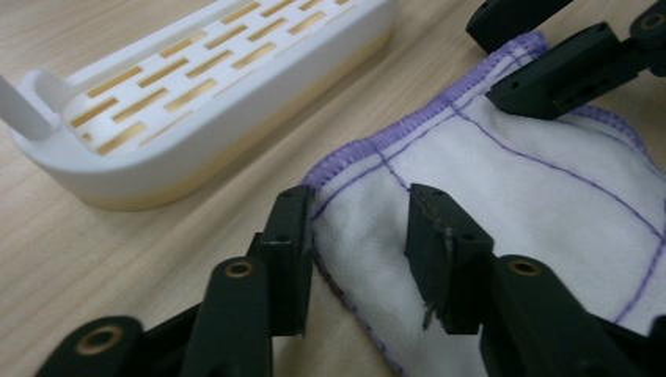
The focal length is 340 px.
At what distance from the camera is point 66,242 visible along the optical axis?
0.360ft

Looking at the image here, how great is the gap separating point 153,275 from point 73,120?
0.07 metres

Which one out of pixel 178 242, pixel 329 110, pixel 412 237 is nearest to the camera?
pixel 412 237

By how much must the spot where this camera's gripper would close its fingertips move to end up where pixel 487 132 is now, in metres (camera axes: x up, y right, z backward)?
(0.027, 0.045, -0.006)

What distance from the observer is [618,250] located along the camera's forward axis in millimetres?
90

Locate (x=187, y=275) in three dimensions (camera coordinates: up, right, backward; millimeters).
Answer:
(-27, -45, -106)

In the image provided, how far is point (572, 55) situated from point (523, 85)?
16 millimetres

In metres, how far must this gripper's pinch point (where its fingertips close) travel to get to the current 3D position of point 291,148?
0.04

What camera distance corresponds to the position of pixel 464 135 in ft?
0.39

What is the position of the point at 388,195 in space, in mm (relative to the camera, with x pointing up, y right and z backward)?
(-2, 17, -102)

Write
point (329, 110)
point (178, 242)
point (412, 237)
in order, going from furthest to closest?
point (329, 110), point (178, 242), point (412, 237)

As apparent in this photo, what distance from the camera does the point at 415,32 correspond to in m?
0.17

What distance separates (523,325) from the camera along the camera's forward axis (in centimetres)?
5.2

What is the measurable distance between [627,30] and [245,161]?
0.21m

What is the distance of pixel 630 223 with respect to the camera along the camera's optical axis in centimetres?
9.3

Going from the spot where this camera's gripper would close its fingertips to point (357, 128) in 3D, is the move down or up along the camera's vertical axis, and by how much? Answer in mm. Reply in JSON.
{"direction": "up", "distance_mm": 32}

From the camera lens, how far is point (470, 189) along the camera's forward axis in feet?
0.34

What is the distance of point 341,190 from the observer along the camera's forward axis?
98 millimetres

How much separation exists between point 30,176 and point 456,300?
5.77 inches

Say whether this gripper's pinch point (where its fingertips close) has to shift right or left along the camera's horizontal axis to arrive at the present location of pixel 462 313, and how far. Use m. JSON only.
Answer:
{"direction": "right", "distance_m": 0.017}

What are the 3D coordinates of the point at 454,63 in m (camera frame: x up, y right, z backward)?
(0.059, 0.058, -0.161)

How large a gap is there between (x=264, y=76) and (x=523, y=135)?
0.09 meters

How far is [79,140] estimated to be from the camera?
0.328 ft

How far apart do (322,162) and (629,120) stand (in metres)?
0.14

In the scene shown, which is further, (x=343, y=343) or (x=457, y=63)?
(x=457, y=63)

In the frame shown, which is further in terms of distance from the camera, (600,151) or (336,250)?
(600,151)

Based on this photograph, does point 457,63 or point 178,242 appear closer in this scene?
point 178,242
